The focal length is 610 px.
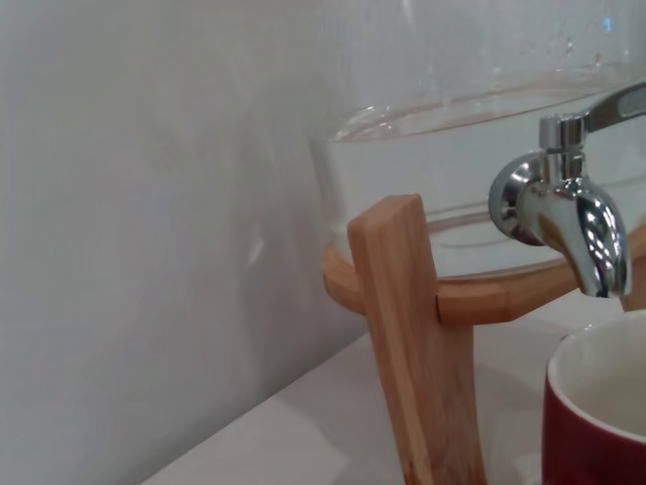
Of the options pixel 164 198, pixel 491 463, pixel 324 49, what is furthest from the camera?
pixel 324 49

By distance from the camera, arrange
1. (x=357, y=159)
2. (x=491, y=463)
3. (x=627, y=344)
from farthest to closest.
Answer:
(x=491, y=463) → (x=357, y=159) → (x=627, y=344)

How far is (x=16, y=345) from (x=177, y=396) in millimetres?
95

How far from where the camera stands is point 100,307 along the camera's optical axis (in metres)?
0.32

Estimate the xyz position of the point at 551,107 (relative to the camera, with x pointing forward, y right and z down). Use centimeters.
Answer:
(21.2, 8.0, -4.7)

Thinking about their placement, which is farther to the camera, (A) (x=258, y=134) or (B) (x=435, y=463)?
(A) (x=258, y=134)

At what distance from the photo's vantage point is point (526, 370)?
1.155 feet

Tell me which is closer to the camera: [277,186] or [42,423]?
[42,423]

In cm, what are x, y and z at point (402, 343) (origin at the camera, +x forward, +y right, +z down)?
(21.6, 3.0, 3.4)

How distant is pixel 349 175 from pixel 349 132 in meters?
0.03

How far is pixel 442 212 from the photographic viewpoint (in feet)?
0.78

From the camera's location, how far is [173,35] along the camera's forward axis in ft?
1.08

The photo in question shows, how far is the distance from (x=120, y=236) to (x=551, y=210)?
0.22 metres

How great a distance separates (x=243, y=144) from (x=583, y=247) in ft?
0.75

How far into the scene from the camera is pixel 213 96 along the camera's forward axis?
34.8 cm

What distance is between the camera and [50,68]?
0.29m

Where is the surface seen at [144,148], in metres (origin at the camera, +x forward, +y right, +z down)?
(0.325, -0.090, -0.051)

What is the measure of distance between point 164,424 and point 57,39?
0.21 meters

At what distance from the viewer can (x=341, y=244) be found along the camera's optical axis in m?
0.28

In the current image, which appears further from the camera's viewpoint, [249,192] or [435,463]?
[249,192]

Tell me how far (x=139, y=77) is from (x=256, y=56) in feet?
0.25

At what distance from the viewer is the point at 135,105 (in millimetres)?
319

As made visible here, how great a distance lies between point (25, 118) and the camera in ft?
0.94
